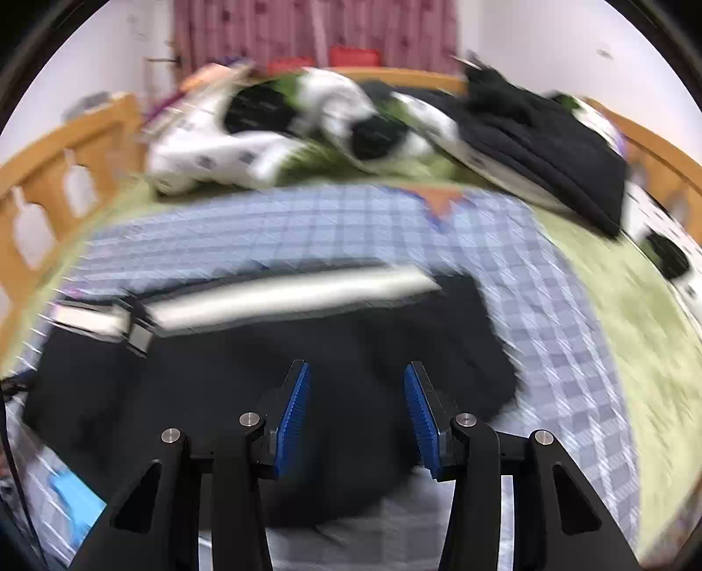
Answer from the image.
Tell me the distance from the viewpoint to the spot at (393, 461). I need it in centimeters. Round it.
17
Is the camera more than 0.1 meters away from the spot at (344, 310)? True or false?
true
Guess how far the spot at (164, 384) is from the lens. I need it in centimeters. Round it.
20
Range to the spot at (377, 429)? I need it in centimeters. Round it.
19
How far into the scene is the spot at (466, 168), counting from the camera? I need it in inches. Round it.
21
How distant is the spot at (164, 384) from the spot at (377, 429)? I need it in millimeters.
203
